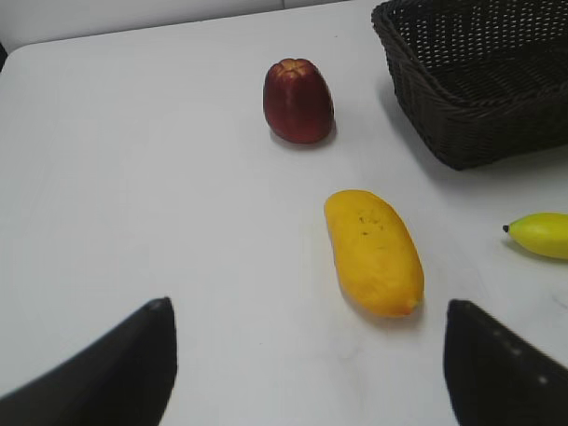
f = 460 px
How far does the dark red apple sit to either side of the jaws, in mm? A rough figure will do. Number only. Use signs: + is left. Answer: 6
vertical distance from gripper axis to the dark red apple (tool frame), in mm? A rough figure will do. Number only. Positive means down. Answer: -13
